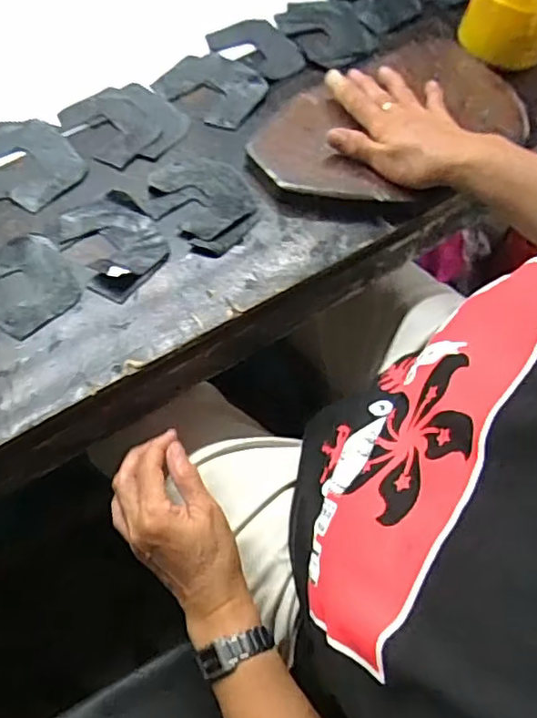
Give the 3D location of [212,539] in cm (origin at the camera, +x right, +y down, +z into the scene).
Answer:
(-4.2, 13.2, 44.0)

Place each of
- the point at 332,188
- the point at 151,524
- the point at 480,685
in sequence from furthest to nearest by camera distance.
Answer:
the point at 332,188, the point at 151,524, the point at 480,685

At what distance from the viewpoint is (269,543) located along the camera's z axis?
1.679 feet

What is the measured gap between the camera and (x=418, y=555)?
266 millimetres

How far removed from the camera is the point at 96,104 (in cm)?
61.4

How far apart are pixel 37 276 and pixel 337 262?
261 millimetres

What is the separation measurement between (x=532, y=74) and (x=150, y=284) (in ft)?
1.517

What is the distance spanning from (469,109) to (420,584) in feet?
1.686

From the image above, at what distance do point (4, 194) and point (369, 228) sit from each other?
337 millimetres

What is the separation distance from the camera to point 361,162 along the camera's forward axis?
0.573m

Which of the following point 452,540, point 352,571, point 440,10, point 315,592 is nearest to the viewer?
point 452,540

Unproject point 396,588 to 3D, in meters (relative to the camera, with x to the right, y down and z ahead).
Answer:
(0.053, 0.097, 0.263)

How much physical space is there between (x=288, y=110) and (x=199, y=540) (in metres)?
0.417

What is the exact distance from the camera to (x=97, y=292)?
50.7cm

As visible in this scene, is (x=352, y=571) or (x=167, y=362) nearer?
(x=352, y=571)

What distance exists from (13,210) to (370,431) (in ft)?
1.250

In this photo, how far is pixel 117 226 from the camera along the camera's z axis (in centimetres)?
54.3

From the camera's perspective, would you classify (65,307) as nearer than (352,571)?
No

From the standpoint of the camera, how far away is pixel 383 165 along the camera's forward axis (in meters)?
0.562

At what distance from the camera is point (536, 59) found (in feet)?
2.231

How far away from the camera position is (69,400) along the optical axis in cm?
45.9

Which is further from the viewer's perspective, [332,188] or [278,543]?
[332,188]

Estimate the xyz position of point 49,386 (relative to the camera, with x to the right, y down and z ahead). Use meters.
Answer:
(-0.173, 0.022, 0.462)
